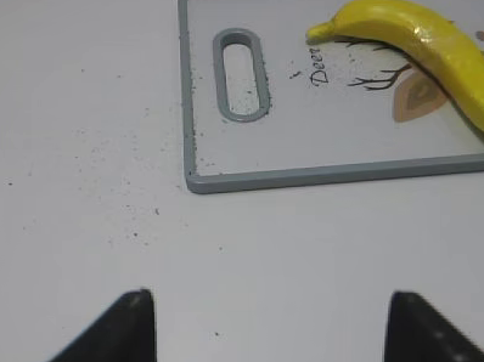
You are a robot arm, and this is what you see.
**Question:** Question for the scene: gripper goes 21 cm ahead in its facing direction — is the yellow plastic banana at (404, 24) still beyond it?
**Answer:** Yes

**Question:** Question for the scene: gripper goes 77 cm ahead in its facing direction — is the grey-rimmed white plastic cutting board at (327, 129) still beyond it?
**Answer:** No

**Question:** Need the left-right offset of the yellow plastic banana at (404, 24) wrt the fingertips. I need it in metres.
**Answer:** 0.111 m right to line up with the yellow plastic banana at (404, 24).

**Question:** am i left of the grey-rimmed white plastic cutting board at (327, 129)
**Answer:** Yes

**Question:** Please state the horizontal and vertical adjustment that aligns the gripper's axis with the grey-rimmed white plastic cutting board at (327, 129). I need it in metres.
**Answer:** Aligning the claw with the grey-rimmed white plastic cutting board at (327, 129) in the gripper's frame takes 0.047 m right and 0.051 m down.

